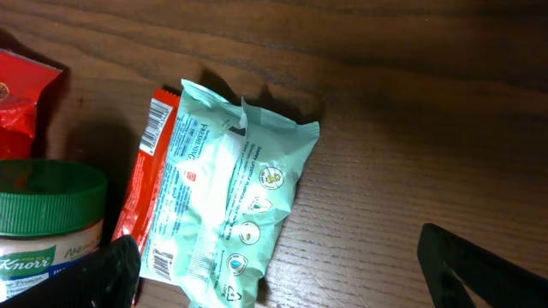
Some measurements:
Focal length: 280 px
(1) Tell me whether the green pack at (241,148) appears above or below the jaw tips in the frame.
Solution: The green pack at (241,148) appears above the jaw tips in the frame.
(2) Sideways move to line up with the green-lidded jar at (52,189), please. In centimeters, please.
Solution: The horizontal offset in the image from the tool tip to the green-lidded jar at (52,189) is 12.3 centimeters to the left.
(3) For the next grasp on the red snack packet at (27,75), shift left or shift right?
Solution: Aligning the TCP with the red snack packet at (27,75) requires a shift to the left.
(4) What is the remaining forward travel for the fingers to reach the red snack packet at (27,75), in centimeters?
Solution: Along the tool axis, the red snack packet at (27,75) sits beyond the tool tip by 11.9 centimeters.
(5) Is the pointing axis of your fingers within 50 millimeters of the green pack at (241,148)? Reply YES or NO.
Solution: YES.
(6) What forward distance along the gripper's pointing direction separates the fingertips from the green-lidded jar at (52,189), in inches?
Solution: Ignoring sideways offset, the green-lidded jar at (52,189) is ahead of the fingertips along the gripper's axis by 2.3 inches.
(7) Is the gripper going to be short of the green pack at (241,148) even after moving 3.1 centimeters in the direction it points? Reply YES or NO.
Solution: YES.
